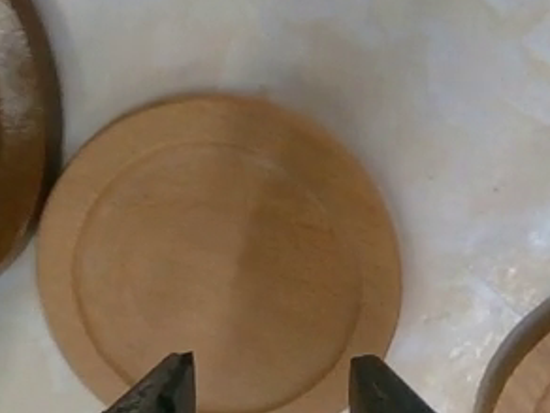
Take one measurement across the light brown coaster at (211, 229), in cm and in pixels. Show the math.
Physical size ≈ 8.7 cm
Opposite edges: (57, 188), (386, 346)
Apparent size = √((386 − 57)² + (346 − 188)²) = 365 px
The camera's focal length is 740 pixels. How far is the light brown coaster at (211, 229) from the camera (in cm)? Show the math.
Distance = focal length × physical size ÷ apparent size = 740 × 8.7 ÷ 365 = 17.6 cm
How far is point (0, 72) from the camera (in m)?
0.17
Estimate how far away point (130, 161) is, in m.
0.17
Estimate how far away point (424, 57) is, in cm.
16.5
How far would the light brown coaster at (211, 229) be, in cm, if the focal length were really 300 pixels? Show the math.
Distance = focal length × physical size ÷ apparent size = 300 × 8.7 ÷ 365 = 7.2 cm
